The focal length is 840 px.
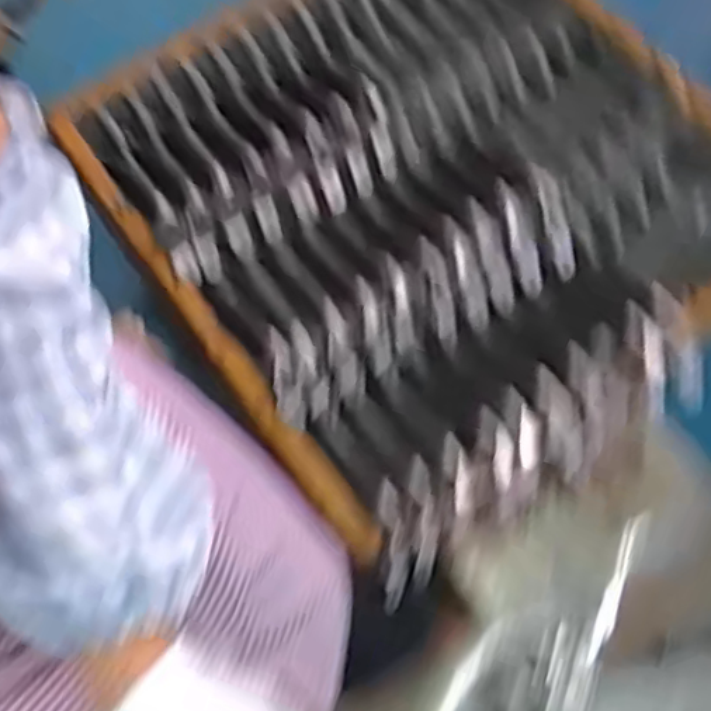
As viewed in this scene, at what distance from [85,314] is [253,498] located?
24.6 cm

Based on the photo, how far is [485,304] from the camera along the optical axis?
2.577 ft

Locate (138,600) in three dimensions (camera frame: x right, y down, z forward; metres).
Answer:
(-0.090, 0.101, 0.336)

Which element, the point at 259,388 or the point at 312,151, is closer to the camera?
the point at 259,388

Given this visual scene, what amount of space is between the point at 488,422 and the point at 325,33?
1.598 ft

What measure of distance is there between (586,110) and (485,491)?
0.446m

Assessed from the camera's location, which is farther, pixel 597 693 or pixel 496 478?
pixel 496 478

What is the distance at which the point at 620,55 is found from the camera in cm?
92.3

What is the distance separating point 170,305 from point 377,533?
0.942 ft

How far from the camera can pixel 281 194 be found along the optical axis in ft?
2.684

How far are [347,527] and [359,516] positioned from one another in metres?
0.013

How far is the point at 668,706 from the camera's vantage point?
0.362 metres

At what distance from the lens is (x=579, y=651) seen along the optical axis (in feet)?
1.233

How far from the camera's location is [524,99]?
917mm

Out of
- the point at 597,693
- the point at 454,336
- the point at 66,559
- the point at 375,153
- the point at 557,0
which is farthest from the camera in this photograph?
the point at 557,0

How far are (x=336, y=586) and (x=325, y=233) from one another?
37.3 cm

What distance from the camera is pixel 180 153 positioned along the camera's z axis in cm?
87.2

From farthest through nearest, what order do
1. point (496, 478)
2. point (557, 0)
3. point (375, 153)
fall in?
point (557, 0)
point (375, 153)
point (496, 478)

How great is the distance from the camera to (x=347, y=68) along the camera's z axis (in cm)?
93.7

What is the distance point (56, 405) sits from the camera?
357mm

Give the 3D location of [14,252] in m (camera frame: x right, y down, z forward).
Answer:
(-0.150, -0.046, 0.362)

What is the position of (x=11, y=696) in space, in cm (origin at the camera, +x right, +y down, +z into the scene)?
(-19.1, 18.9, 44.0)
